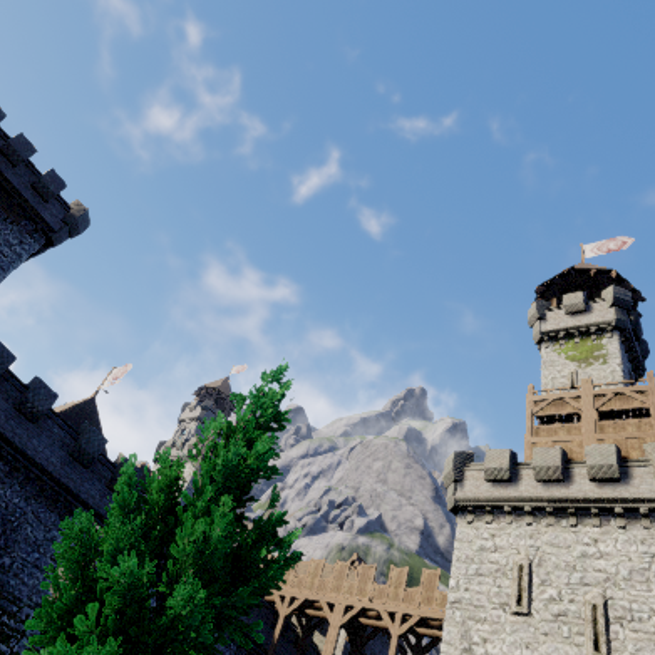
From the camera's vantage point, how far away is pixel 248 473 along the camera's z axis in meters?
6.17

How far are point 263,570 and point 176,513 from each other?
1422 millimetres

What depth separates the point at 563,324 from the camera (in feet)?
133

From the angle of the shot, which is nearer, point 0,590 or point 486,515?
point 0,590

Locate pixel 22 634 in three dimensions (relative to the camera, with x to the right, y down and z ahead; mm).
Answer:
(-14644, 14563, 25203)

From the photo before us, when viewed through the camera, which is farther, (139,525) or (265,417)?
(265,417)

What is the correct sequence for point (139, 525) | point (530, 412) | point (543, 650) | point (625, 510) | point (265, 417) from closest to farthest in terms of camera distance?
point (139, 525) → point (265, 417) → point (543, 650) → point (625, 510) → point (530, 412)

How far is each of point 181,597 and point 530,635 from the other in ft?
83.2

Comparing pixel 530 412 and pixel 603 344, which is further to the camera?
pixel 603 344

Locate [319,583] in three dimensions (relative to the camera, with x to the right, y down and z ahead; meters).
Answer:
(-0.75, 16.42, 35.60)

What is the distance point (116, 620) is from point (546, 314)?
4212 centimetres

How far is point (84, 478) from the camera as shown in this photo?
93.6 ft

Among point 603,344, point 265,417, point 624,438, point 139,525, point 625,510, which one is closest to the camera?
point 139,525

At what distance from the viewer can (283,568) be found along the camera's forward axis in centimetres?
626

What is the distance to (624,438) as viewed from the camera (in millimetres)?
29481

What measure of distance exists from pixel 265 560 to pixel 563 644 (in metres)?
23.5

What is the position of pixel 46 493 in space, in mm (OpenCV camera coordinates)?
(-14704, 8552, 27133)

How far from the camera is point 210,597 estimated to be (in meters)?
5.26

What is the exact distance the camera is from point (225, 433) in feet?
23.6

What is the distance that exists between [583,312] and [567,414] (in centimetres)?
985

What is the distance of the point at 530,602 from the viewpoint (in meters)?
25.8

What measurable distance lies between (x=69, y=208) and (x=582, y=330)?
35759 millimetres

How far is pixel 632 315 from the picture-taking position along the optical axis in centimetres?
4117
